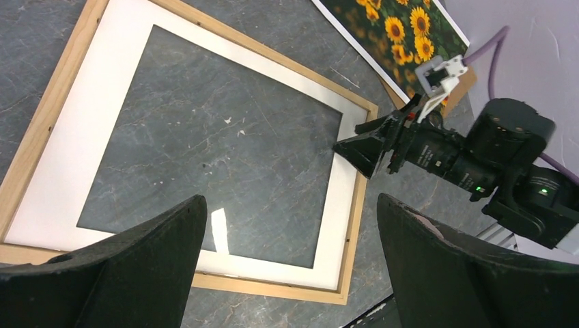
(1) Estimate the camera's range to the spot at [174, 162]. [millimetres] Digits only.
Solution: 366
(2) please estimate depth for the spot at [69, 95]
[millimetres] Digits only.
Solution: 317
(3) Quick one: depth of the spot at [323, 138] (millimetres)? Digits only.
Solution: 481
(4) What is the depth value of the spot at [444, 160] (millimetres)? Digits only.
Solution: 366
(5) Let me check the distance from the spot at [444, 160] to the spot at [42, 270]. [millimetres] Digits only.
Solution: 389
(6) Depth to the spot at [168, 23], please. [millimetres] Digits only.
Solution: 376
(7) Length of the straight line joining the spot at [69, 95] and the spot at [168, 23] (millimetres)? Digits only.
Solution: 147
